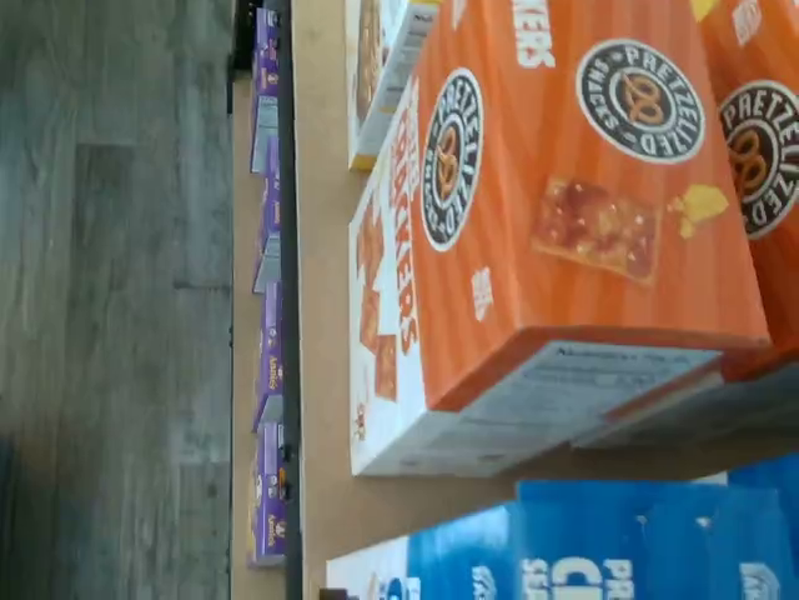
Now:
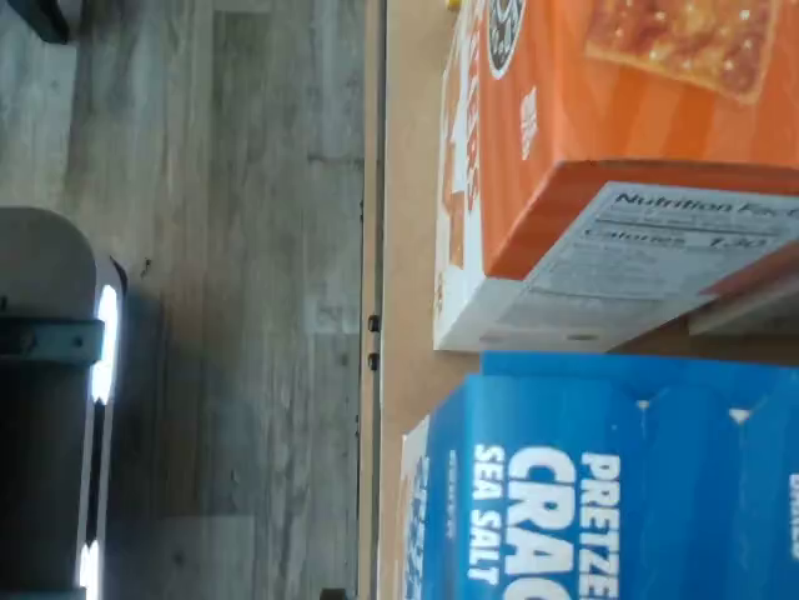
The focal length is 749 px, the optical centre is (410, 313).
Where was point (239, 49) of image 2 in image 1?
[102, 180]
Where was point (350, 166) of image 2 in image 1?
[217, 292]
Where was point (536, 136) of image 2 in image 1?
[492, 305]
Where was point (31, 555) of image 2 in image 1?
out of view
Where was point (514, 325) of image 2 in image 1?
[438, 450]
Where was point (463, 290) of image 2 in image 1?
[397, 421]
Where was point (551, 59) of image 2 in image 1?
[504, 249]
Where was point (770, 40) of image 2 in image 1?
[658, 239]
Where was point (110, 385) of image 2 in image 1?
out of view
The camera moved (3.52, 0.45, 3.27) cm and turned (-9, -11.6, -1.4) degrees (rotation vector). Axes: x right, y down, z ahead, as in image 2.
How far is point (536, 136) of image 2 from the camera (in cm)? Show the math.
Match in image 1: (492, 305)
Lens distortion: small
With the camera's turn undone = (492, 305) rotated by (9, 11.6, 1.4) degrees = (656, 187)
Disparity in x = 656 - 536 = 120 px
Pixels from centre = 656 - 410 = 246 px
Depth = (focal length * move right - pixels from centre * move ahead) / disparity = (749 * 3.52 - 246 * 3.27) / 120 = (2636.48 - 804.42) / 120 = 1832.06 / 120 = 15.3 cm
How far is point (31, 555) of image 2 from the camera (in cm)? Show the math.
Match in image 1: out of view, so can't triangulate
Depth ~ 66.6 cm
